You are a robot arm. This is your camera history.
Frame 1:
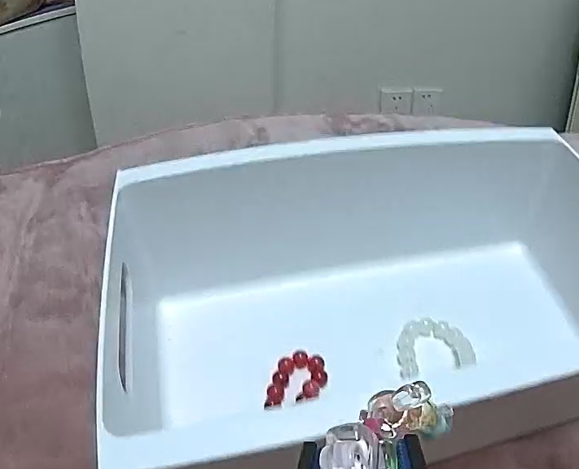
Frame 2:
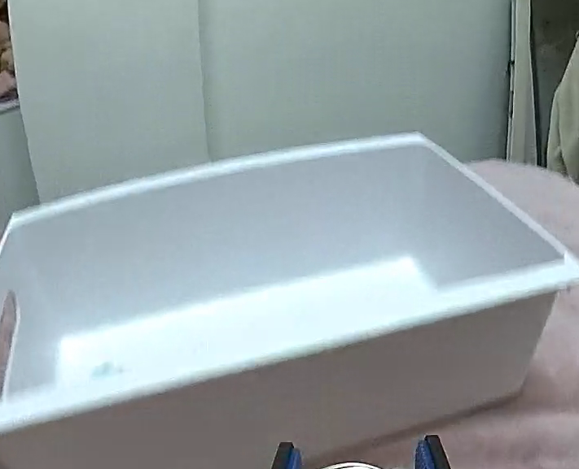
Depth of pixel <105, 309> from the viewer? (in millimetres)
331 millimetres

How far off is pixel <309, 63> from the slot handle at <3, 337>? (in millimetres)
1032 millimetres

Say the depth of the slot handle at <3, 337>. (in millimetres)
241 millimetres

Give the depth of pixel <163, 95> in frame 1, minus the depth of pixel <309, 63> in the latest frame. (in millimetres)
-165 millimetres

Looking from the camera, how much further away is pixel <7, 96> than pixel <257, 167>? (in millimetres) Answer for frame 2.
876 millimetres

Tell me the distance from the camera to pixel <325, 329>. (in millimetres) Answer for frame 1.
309 millimetres

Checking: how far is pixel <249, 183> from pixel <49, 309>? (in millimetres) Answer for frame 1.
166 millimetres

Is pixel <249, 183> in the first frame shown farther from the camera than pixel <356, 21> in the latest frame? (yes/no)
no

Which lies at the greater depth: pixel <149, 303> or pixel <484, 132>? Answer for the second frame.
pixel <484, 132>

